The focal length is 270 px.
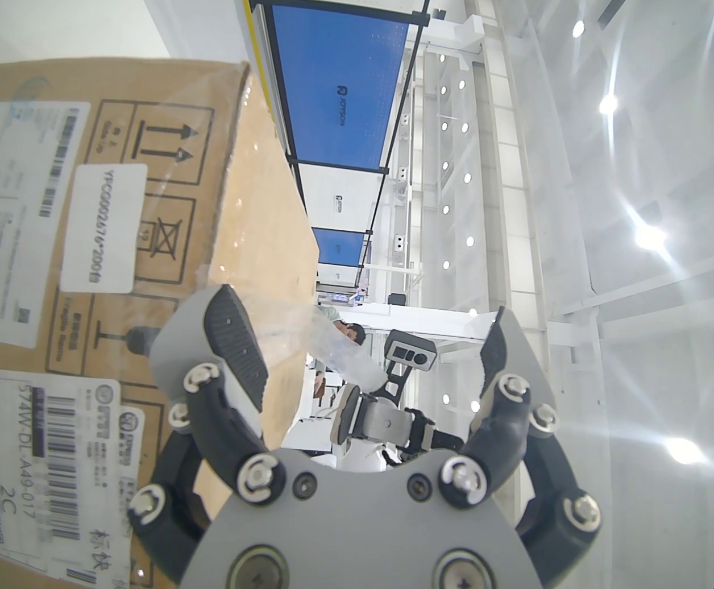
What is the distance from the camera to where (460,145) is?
6463 millimetres

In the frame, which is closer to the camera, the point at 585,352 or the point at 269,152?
the point at 269,152

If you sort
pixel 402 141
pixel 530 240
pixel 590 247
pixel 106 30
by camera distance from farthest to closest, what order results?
1. pixel 402 141
2. pixel 530 240
3. pixel 590 247
4. pixel 106 30

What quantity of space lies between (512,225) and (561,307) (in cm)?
162.4

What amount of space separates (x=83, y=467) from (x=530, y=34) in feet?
25.666

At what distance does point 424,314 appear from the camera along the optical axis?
17.852 feet

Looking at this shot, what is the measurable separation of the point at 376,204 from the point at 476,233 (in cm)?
312.1

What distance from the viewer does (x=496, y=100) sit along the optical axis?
5201 mm

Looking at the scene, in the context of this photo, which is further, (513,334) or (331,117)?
(331,117)

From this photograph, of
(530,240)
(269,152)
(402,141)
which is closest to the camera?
(269,152)

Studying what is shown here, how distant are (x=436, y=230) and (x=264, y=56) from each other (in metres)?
5.646

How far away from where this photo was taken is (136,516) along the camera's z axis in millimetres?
61

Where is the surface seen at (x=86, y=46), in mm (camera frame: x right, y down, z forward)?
(-205, -186, 181)

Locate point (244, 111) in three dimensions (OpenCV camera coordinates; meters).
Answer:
(-0.047, -0.076, 0.110)

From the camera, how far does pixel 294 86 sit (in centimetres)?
221.6

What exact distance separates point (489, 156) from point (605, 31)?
8.488ft

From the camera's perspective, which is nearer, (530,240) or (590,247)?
(590,247)

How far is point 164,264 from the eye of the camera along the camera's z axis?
0.326ft

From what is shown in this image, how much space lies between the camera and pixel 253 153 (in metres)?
0.124

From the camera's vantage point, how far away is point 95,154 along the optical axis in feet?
0.330

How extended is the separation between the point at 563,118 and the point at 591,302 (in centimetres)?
311.9

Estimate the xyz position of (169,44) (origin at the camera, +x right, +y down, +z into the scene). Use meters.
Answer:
(-0.775, -1.023, 1.035)

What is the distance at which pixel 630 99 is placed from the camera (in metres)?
3.192
